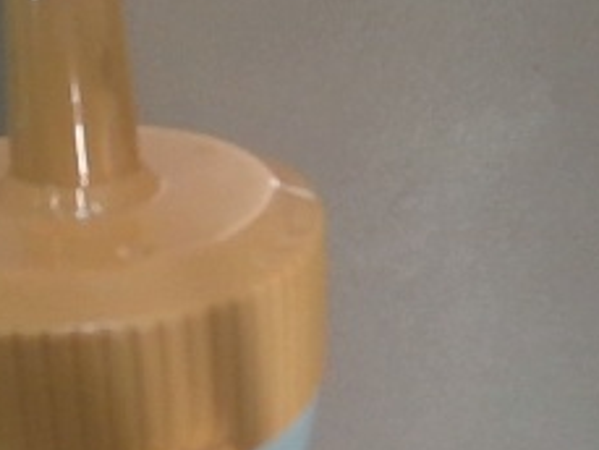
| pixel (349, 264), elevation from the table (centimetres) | 0 |
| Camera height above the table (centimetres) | 25 |
